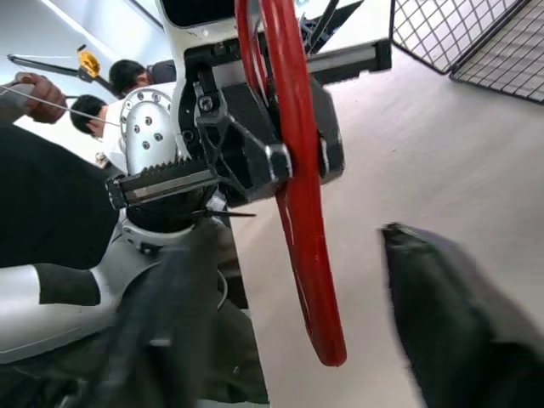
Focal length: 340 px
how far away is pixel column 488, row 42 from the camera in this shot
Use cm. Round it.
The depth is 28 cm.
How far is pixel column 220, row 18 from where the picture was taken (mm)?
About 136 mm.
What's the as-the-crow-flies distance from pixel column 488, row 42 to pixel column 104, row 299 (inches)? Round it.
Best guess: 15 in.
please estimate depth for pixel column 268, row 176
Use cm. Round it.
Somewhere near 7 cm.
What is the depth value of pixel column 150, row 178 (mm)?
I'd estimate 137 mm.
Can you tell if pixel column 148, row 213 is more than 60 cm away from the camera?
No.
